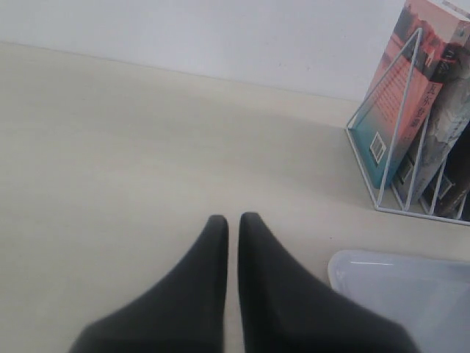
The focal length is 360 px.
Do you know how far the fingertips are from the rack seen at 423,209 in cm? 40.6
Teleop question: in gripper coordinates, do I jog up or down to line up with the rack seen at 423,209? down
